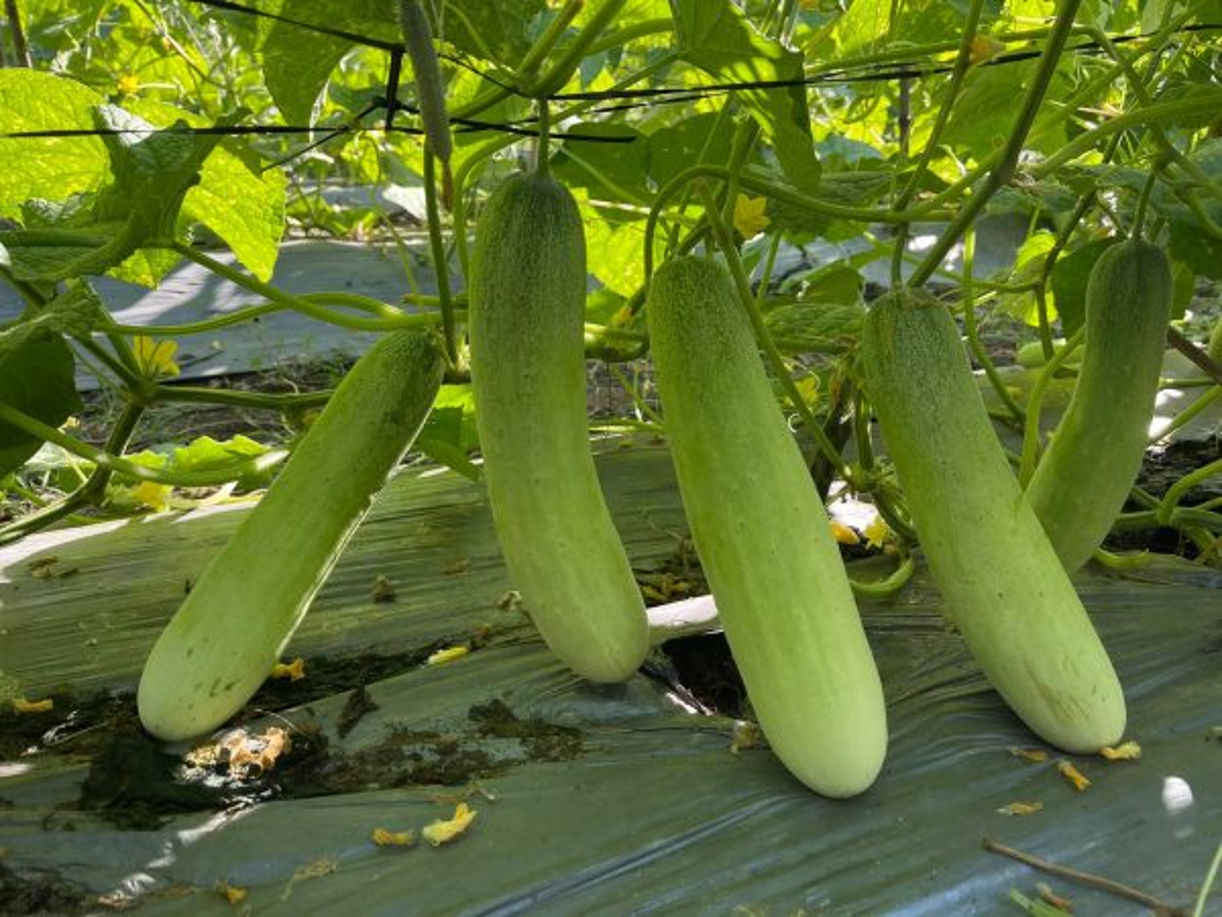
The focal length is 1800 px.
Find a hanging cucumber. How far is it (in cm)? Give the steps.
Position in the image: (764, 534)
Edge pixels: (671, 261), (850, 795)
Apparent size = √((850 - 671)² + (795 - 261)²) = 563 px
Physical size ≈ 24.0 cm
Depth = focal length · physical size / apparent size = 1800 · 24.0 / 563 = 76.7 cm
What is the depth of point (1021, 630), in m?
0.779
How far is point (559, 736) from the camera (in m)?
0.825
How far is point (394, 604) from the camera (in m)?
0.994
